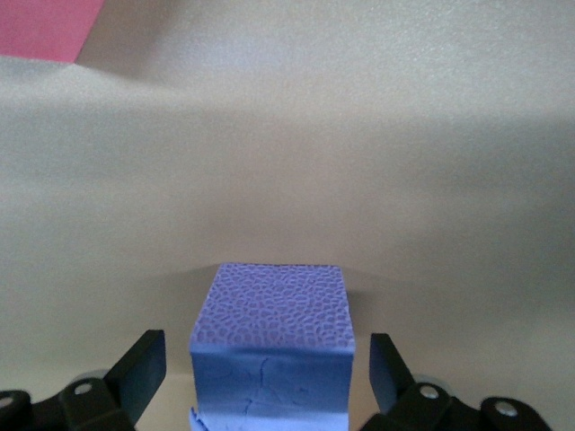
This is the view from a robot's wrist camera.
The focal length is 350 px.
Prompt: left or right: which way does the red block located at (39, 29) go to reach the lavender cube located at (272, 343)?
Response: right

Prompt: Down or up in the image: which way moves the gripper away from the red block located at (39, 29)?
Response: down

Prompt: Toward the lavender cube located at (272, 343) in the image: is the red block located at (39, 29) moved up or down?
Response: down

